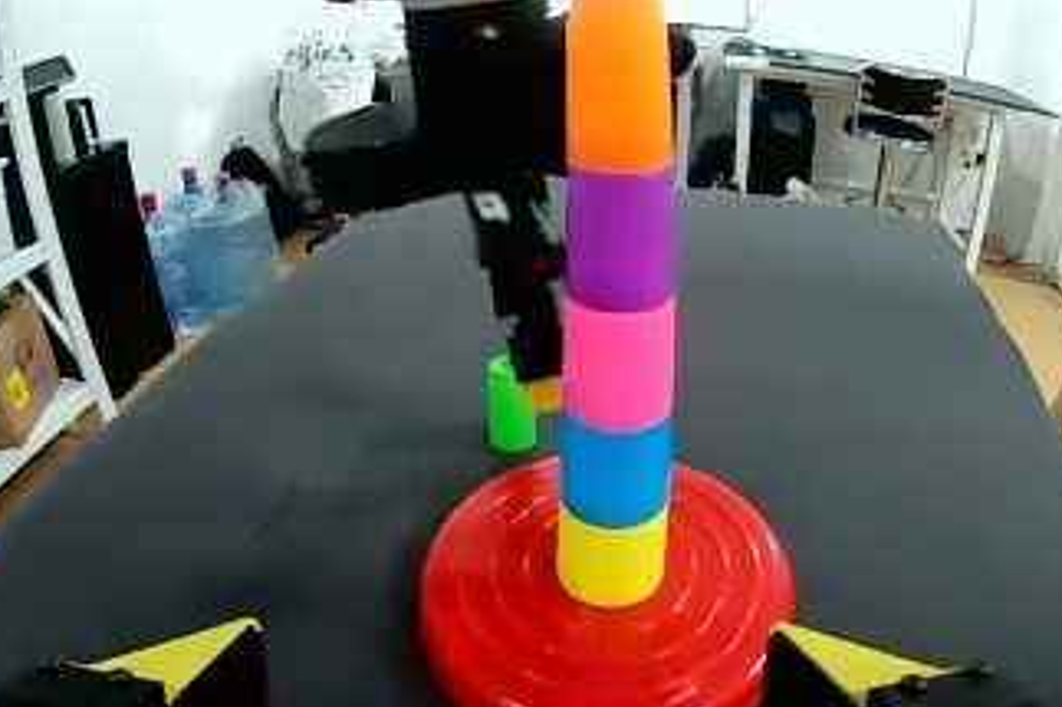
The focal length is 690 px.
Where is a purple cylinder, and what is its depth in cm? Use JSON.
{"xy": [623, 215], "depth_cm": 19.7}
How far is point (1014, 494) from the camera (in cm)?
34.8
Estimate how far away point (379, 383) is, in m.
0.479
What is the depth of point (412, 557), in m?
0.341
